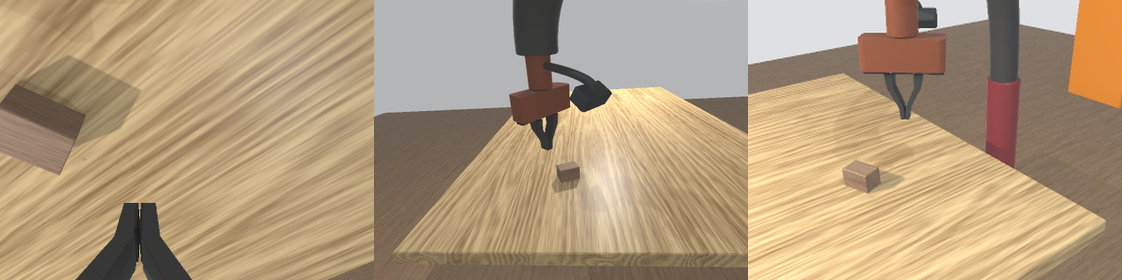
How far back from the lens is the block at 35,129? 22.7 centimetres
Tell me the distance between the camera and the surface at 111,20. 22.5 centimetres
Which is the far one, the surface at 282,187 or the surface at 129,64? the surface at 282,187
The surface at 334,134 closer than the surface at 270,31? nope
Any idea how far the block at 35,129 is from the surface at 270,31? 15.7 centimetres
